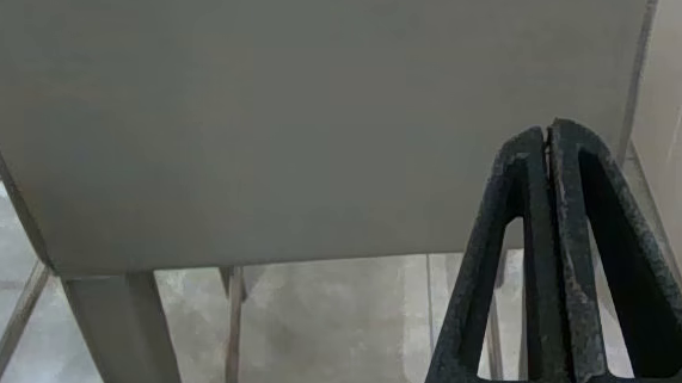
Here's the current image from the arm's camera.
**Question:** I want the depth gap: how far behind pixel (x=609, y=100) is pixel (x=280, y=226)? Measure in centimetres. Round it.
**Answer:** 7 cm

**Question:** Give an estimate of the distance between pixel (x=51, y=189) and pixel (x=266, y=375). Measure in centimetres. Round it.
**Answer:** 68 cm

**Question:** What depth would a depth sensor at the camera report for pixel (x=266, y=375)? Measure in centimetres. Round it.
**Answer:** 112 cm

